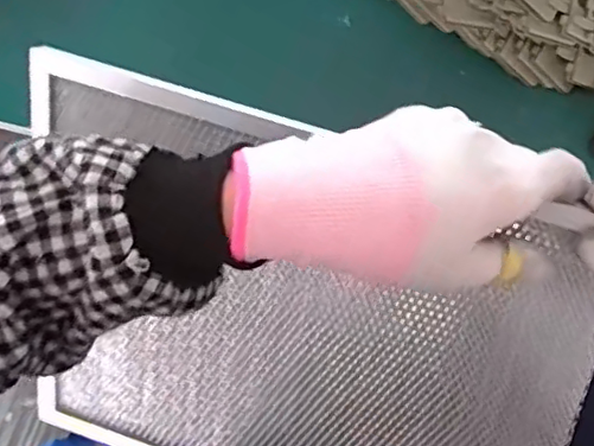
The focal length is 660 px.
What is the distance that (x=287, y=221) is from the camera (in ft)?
0.85

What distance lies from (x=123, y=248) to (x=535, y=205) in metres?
0.17

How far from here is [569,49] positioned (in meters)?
0.42

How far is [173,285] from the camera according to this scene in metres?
0.28

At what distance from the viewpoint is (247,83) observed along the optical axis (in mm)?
539

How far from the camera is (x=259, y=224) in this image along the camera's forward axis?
26.0 centimetres

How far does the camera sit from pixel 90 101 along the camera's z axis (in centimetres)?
39.9

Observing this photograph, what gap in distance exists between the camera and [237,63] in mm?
539

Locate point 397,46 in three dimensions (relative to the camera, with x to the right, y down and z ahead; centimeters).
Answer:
(7.9, -13.5, 49.6)

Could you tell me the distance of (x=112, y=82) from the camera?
372 millimetres

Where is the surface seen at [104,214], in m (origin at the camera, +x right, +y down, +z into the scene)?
(-0.066, -0.004, 0.263)

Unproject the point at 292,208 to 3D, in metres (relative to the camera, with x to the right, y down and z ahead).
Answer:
(0.000, -0.006, 0.259)

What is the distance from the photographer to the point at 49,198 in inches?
11.29

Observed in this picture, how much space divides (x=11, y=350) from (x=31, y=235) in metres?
0.05
